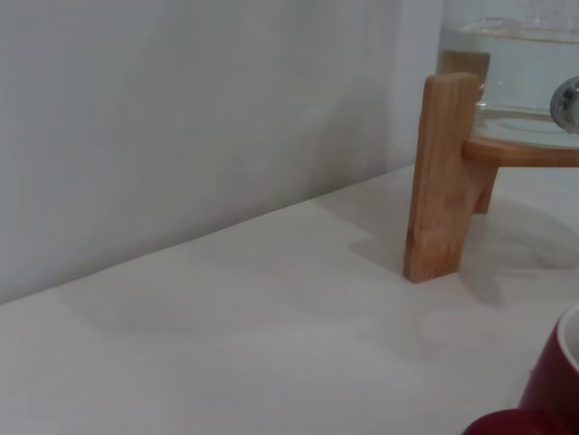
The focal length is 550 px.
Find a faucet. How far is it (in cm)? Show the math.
Location: (568, 102)
Opposite edges: (564, 82), (564, 129)
Size in pixels = 129 - 82 = 47 px
Actual size ≈ 2.7 cm
Distance = focal length · actual size / size in pixels = 550 · 2.7 / 47 = 31.6 cm
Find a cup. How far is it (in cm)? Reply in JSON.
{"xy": [553, 389], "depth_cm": 19.2}
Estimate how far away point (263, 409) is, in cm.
28.1
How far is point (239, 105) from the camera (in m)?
0.442
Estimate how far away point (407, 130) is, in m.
0.594
